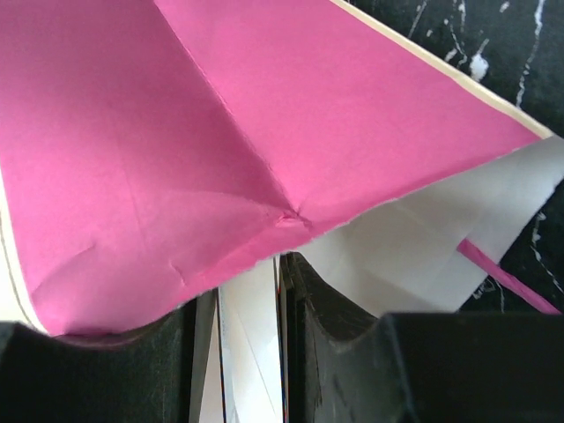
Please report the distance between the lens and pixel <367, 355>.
2 in
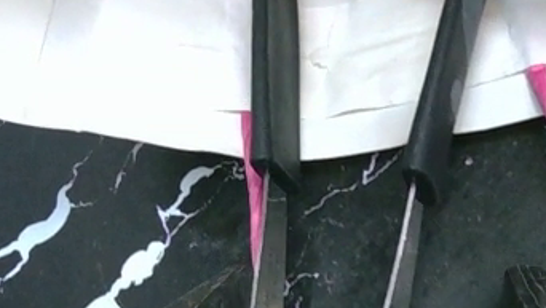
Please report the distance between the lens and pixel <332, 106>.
7 in
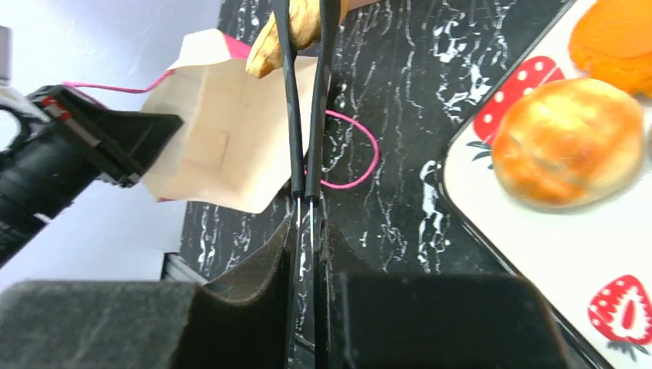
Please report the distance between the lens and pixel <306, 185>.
6 in
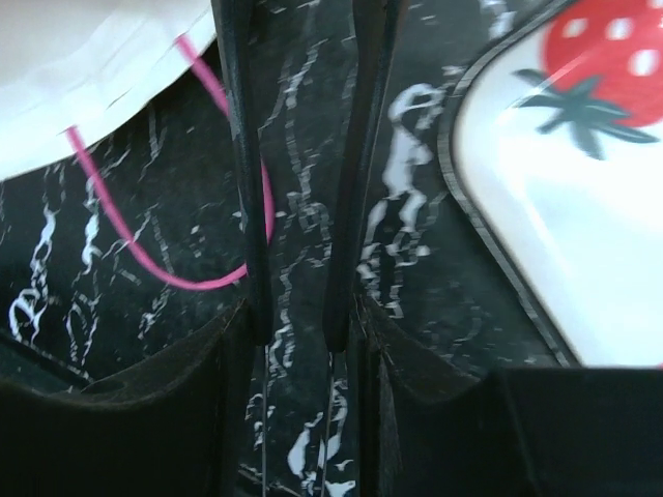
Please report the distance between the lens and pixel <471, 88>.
7 in
